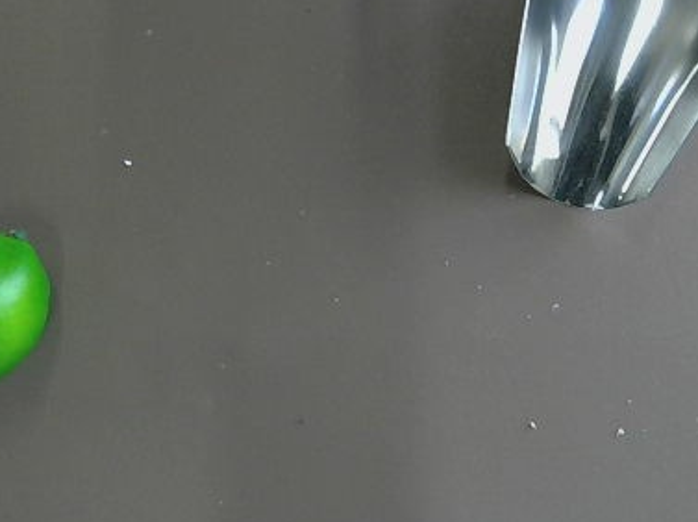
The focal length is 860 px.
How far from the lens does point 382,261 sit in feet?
1.315

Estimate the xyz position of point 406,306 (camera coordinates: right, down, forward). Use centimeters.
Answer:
(2.7, 2.1, 39.8)

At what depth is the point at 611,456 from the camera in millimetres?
380

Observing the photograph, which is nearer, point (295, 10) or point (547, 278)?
point (547, 278)

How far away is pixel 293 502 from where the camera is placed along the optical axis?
0.402 metres

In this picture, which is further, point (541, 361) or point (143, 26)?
point (143, 26)

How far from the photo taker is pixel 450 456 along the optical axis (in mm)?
392

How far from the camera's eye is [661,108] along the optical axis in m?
0.363

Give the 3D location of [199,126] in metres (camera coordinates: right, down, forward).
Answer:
(-0.071, -0.064, 0.419)

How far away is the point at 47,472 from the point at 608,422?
26.2 centimetres

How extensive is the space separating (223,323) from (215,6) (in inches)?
6.01

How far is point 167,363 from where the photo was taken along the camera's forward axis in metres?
0.416

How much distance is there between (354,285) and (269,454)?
3.42 inches

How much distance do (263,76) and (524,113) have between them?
0.127m

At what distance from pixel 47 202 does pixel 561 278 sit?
248 mm

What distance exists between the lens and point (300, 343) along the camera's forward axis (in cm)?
40.5

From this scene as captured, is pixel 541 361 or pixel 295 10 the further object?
pixel 295 10

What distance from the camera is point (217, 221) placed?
0.415 meters

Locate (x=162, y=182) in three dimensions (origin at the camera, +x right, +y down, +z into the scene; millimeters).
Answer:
(-88, -38, 421)

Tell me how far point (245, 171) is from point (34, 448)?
0.537 ft

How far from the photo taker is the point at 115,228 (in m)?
0.423
